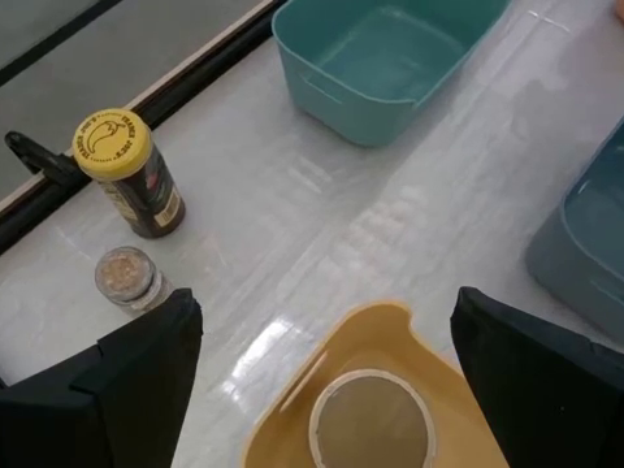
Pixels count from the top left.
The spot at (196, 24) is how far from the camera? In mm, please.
roughly 1643 mm
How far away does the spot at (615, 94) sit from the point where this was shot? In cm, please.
roughly 44.3 cm
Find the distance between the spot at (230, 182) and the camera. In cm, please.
roughly 38.0 cm
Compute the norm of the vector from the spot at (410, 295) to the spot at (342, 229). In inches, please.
roughly 3.1 in
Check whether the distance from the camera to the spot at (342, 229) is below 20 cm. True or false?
false
